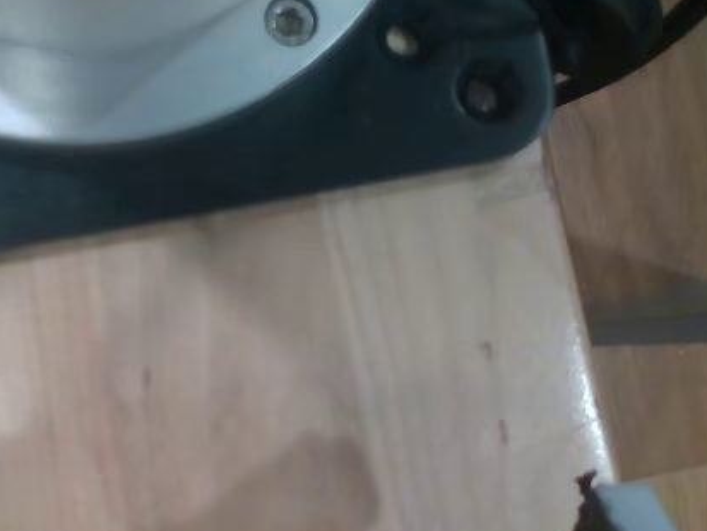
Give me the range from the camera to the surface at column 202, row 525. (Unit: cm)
17.3 centimetres.

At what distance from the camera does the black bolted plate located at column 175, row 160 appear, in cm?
17.2 centimetres.

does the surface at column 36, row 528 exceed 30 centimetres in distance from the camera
No.

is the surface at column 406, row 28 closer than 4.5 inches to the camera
No.

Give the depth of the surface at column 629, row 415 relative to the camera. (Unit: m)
0.933 metres.

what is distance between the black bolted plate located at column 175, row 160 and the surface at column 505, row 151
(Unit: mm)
57 millimetres.

